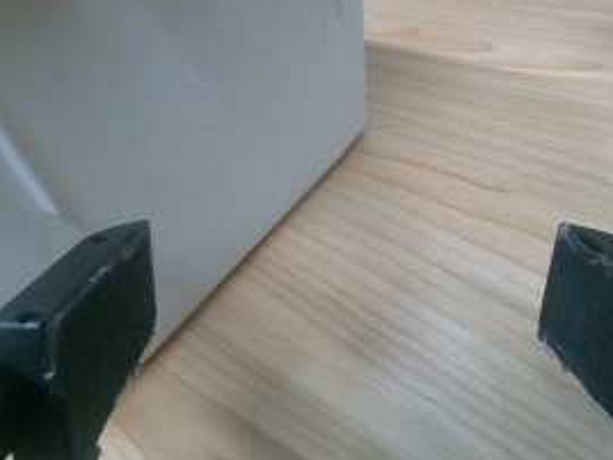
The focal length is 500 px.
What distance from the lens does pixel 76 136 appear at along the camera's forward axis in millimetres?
100

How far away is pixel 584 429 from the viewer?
0.394 feet

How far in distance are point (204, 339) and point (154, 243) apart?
0.127 ft

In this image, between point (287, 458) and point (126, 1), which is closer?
point (126, 1)

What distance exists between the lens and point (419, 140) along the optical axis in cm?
20.5

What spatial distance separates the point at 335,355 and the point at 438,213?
0.07 m

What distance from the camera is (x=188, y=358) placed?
14.9cm

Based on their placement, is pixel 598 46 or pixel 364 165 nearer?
pixel 364 165

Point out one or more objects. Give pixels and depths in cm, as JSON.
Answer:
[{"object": "box wall", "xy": [99, 101], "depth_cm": 10.1}]

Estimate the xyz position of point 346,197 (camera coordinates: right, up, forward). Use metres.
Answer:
(0.015, 0.012, 0.187)

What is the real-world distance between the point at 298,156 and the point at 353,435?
3.54 inches

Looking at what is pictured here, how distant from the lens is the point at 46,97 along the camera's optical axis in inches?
3.61

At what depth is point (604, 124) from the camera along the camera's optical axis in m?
0.20

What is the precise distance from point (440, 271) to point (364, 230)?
30 millimetres

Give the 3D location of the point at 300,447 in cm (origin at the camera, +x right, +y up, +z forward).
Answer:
(-0.1, -5.5, 12.6)

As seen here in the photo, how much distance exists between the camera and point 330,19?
15.4 cm

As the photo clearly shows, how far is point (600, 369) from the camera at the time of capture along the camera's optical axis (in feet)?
0.27

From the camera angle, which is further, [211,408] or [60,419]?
[211,408]
